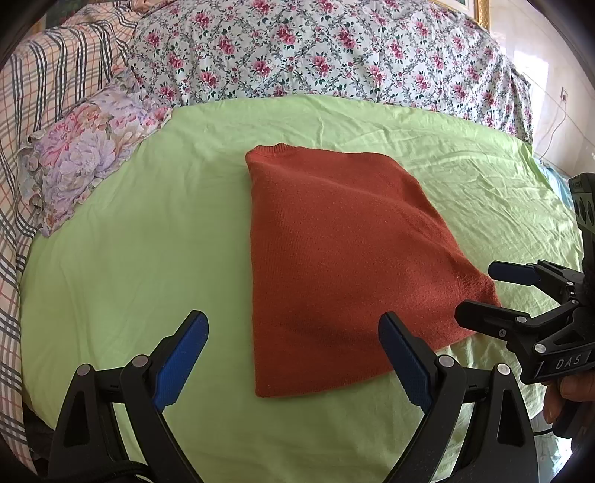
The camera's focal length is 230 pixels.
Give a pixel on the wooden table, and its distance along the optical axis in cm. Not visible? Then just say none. none
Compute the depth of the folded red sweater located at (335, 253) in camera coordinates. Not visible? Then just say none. 20.6 centimeters or so.
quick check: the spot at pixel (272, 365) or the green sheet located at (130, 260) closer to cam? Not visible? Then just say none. I'd say the spot at pixel (272, 365).
